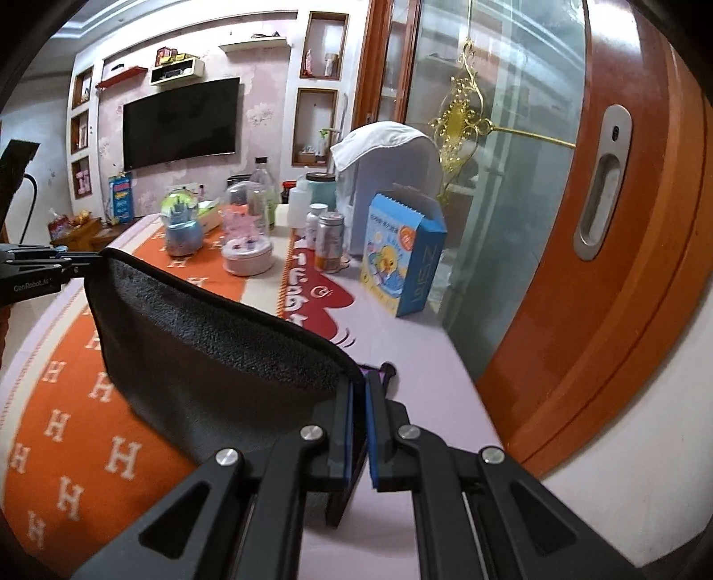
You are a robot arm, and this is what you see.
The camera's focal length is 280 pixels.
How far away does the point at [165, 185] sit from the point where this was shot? 1.752 m
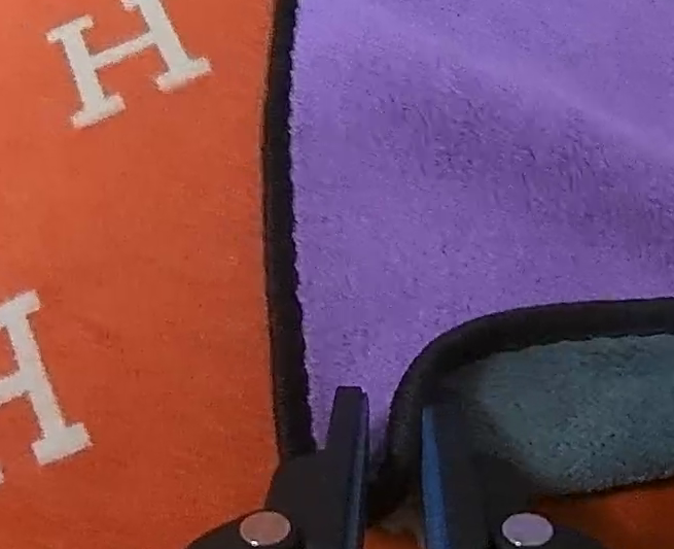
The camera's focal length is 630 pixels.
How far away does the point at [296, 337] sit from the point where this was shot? 0.147 m
